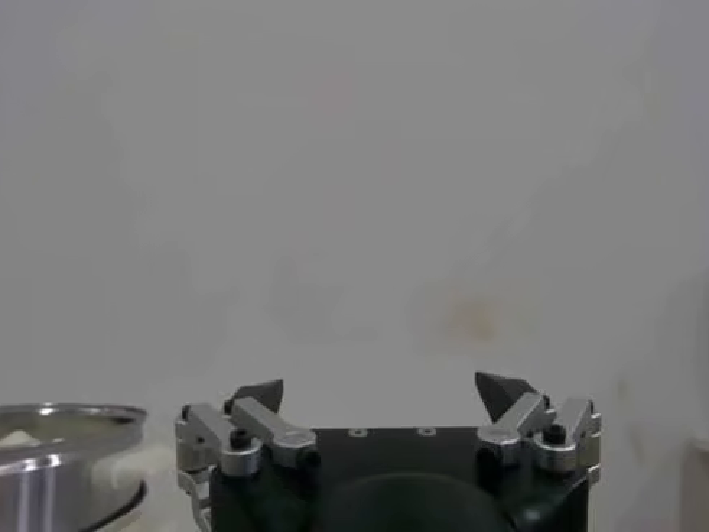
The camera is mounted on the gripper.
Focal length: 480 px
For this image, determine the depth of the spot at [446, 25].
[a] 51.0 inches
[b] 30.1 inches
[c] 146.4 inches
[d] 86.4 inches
b
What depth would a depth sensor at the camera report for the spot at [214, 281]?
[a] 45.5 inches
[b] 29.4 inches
b
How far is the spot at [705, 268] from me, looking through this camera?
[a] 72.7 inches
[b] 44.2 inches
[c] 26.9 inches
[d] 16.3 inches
c
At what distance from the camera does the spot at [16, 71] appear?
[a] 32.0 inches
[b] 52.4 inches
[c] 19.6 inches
a
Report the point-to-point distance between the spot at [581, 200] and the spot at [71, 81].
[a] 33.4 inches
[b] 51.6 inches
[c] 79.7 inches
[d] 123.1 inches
a
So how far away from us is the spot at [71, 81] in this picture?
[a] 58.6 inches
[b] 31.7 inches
b
